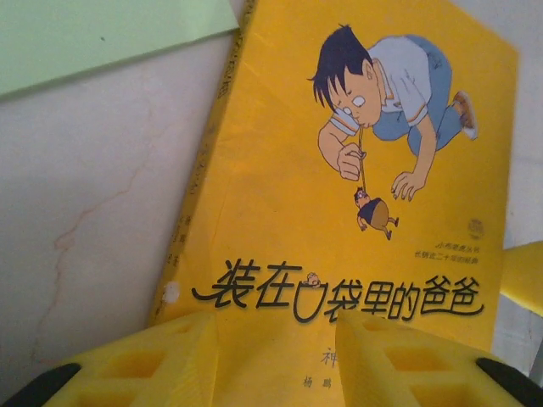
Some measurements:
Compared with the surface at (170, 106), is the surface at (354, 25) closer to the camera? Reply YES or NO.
NO
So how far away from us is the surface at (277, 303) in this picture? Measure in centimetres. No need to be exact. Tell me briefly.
Estimated at 10 centimetres.
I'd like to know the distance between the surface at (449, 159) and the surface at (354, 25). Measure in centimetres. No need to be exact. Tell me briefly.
roughly 7 centimetres
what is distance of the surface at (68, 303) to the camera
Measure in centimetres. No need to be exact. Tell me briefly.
About 9 centimetres.
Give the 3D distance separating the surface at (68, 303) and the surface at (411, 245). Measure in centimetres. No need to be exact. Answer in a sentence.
That's roughly 12 centimetres.
